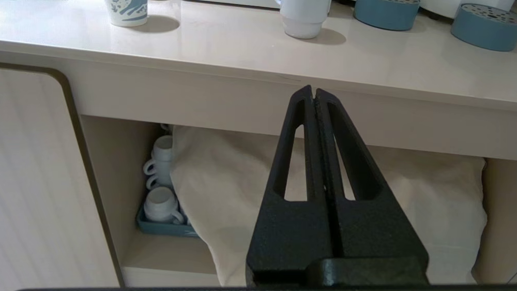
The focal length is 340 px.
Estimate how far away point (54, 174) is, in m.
0.520
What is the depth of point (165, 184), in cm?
78.3
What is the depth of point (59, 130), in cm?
47.2
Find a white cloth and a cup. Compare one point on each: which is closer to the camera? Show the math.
White cloth: at (223, 159), depth ≈ 72.8 cm
Cup: at (303, 1), depth ≈ 49.1 cm
Depths: 49.1 < 72.8
Closer to the camera: cup
